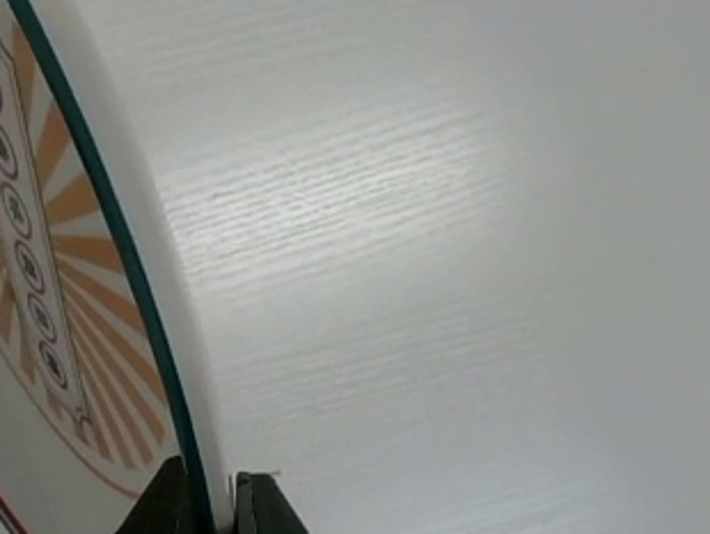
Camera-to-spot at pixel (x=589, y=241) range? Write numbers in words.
Forty-one centimetres

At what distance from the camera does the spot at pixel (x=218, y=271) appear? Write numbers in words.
Thirty-seven centimetres

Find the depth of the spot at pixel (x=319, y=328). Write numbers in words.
Thirty-eight centimetres

